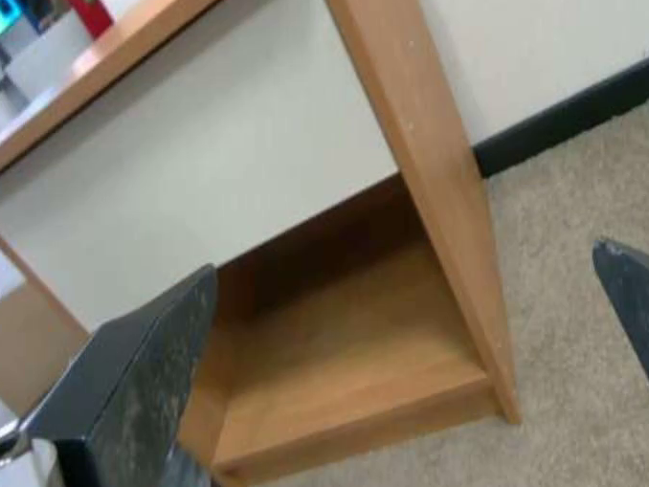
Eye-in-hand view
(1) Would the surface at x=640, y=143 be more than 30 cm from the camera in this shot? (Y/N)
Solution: Y
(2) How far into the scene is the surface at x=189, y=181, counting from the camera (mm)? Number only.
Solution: 427
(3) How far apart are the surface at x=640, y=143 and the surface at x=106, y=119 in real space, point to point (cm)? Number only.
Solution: 65.5
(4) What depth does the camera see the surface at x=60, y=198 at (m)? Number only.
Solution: 0.451
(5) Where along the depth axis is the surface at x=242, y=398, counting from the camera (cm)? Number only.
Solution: 65.7
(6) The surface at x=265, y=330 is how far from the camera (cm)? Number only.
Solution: 71.0
